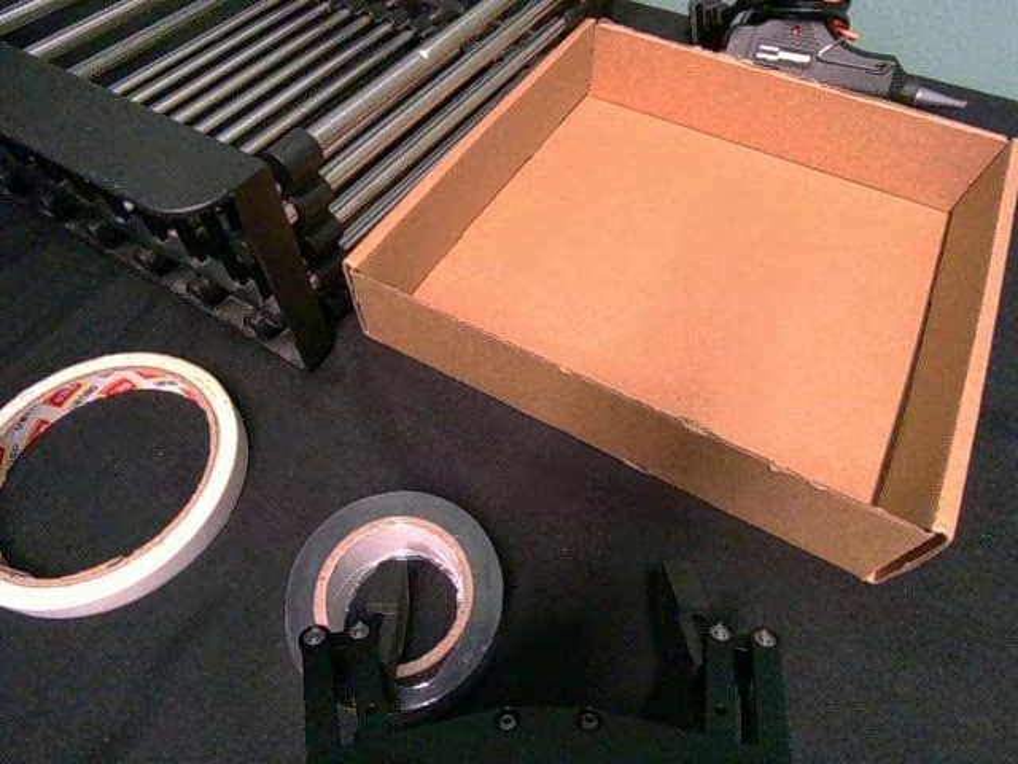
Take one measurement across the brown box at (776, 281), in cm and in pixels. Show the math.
Real size ~ 20.1 cm
Edge pixels: (471, 133), (981, 381)
Size in pixels = sqrt((981 - 471)**2 + (381 - 133)**2) = 567 px
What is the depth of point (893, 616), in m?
0.187
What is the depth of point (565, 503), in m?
0.207
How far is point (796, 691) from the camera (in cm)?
17.5
